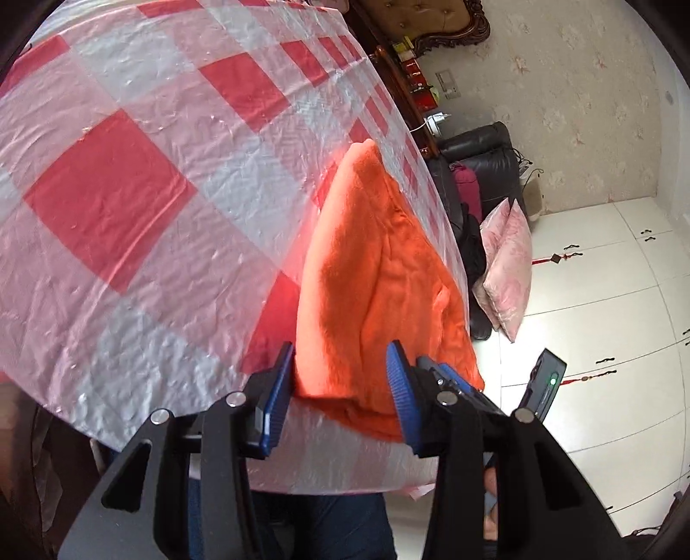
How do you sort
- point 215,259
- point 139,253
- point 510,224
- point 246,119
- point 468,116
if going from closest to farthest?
point 139,253
point 215,259
point 246,119
point 510,224
point 468,116

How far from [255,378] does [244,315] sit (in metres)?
0.03

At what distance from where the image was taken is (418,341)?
0.25 m

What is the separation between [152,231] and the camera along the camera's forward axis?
0.260ft

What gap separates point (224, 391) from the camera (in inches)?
3.74

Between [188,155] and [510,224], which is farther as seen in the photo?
[510,224]

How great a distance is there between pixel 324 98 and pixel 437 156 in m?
1.08

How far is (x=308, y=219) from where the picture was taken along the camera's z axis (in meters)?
0.16

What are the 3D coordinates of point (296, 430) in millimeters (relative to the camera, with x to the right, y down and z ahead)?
(-25, 79, 123)

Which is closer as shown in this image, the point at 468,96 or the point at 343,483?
the point at 343,483

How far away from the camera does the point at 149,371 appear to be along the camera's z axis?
71 millimetres

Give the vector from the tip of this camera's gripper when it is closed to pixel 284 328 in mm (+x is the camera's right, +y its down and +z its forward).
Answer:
(-30, -11, 0)

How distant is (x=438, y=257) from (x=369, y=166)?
0.17 metres

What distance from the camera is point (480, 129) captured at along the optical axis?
1211 millimetres

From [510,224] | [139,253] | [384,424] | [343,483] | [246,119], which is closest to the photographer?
[139,253]

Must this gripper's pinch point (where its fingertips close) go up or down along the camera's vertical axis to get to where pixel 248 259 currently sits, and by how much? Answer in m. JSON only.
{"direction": "up", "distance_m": 0.045}

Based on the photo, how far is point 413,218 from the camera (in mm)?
290

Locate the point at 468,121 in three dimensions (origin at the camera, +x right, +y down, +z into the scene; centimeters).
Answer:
(79.5, -101.9, 132.7)

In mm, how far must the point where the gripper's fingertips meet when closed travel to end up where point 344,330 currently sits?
18

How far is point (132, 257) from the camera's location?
0.234 ft

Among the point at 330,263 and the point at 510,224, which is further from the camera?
the point at 510,224

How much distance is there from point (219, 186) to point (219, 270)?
4.0cm

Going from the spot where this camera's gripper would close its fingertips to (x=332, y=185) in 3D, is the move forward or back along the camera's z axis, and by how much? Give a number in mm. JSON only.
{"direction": "forward", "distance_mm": 49}

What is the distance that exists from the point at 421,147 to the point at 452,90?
624 mm

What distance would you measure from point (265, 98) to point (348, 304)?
0.480 feet

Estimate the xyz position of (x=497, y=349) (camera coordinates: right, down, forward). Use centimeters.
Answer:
(84.5, 37.6, 125.2)

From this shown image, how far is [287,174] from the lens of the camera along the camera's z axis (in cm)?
15.0
